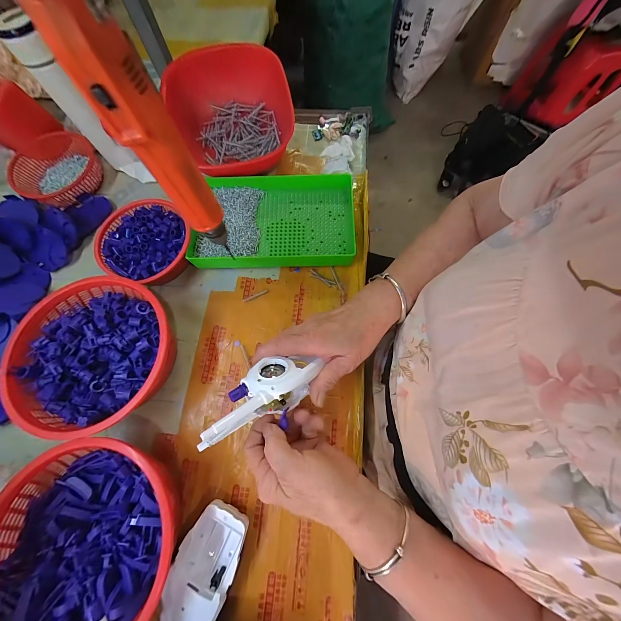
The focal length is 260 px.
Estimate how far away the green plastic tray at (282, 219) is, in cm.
40.8
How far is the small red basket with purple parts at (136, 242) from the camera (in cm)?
39.7
